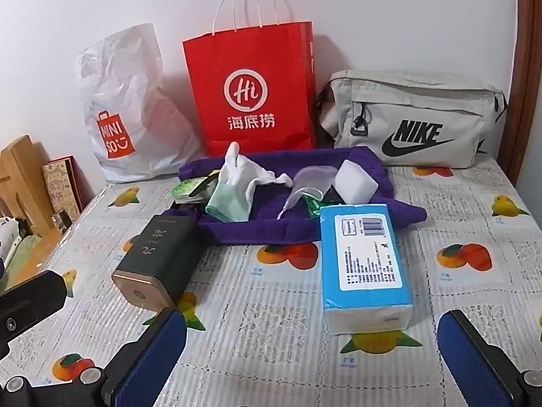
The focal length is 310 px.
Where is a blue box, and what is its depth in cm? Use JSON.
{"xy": [366, 291], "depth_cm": 29.8}
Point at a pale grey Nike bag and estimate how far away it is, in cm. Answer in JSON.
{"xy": [413, 118], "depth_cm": 52.6}
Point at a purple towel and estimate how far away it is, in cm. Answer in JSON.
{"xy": [296, 227], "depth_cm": 42.1}
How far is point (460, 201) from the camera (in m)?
0.494
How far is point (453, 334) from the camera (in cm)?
9.7
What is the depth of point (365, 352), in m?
0.303
